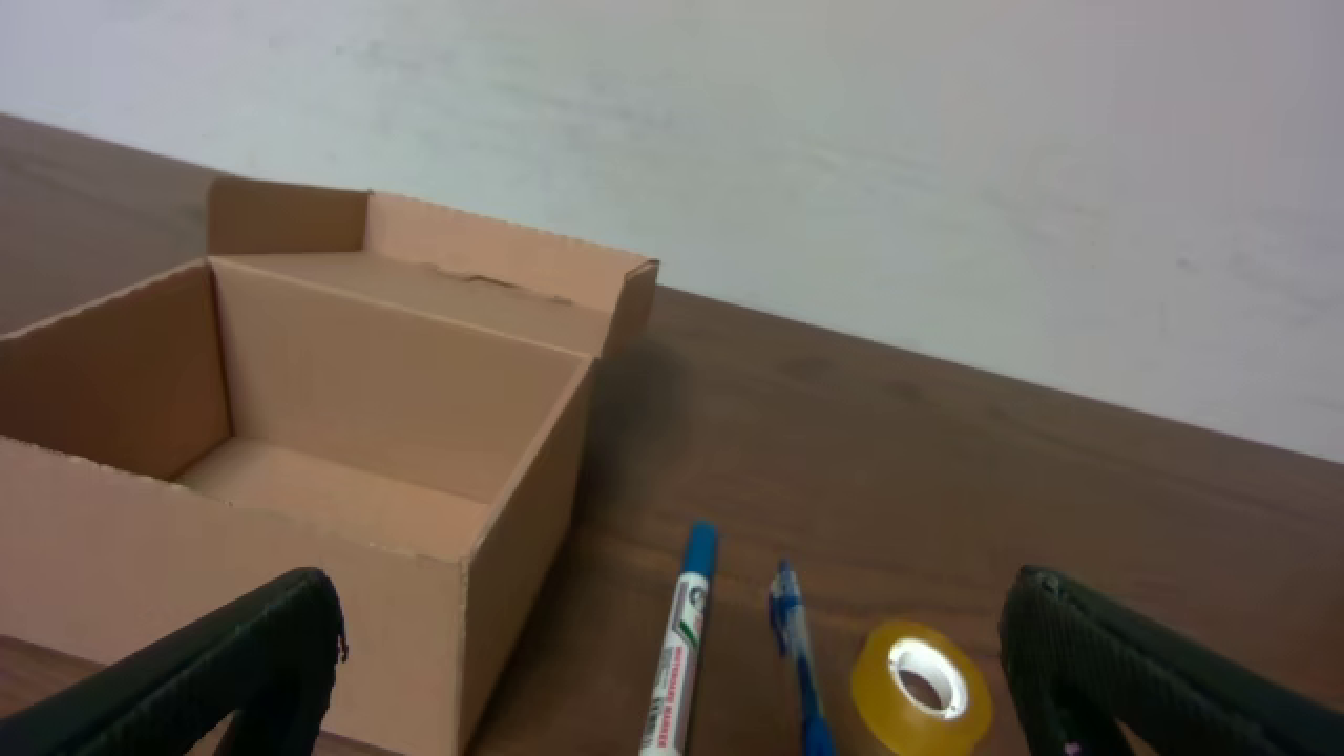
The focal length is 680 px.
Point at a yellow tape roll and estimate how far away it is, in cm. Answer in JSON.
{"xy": [893, 712], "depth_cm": 27.5}
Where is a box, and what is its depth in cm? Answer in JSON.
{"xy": [305, 406], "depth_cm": 33.8}
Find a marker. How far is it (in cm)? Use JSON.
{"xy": [675, 681], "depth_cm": 26.7}
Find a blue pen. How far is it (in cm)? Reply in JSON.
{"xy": [786, 599], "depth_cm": 32.2}
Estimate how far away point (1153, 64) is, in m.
0.480
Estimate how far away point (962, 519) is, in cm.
41.3
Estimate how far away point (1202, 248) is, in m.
0.526
